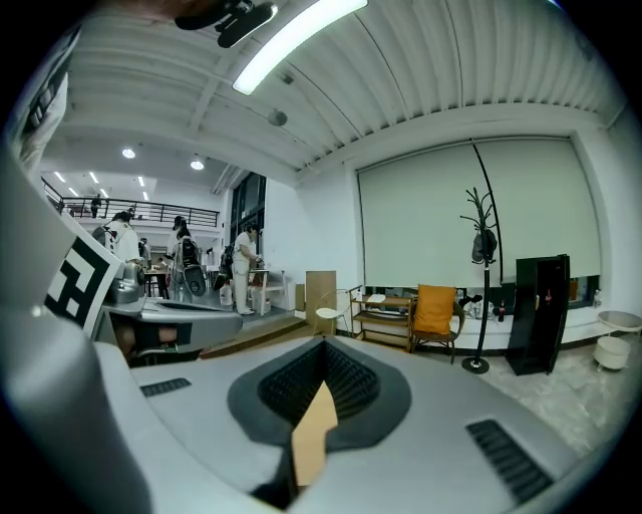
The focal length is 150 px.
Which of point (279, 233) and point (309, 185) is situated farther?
point (279, 233)

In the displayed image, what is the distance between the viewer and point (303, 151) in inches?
83.05

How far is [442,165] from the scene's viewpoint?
1.450 m

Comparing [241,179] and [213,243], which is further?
[213,243]

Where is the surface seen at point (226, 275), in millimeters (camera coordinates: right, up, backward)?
(-1656, -240, -2286)

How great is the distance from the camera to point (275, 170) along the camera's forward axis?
2.272 meters

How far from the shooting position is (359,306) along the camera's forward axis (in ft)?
6.339

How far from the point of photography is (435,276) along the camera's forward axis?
1.566 m

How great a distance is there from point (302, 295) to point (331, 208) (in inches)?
60.98

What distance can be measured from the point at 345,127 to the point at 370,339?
113.77 inches

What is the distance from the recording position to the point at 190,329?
95 millimetres

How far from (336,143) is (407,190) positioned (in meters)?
1.295

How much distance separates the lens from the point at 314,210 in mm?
2498

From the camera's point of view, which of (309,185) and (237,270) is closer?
(237,270)

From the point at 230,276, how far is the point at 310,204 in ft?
6.192

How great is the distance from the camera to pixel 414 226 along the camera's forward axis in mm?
1725

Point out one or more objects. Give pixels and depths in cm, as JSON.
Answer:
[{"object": "orange chair", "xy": [436, 309], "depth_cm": 127.4}]

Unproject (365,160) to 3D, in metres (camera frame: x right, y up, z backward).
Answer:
(0.622, 1.537, -2.011)
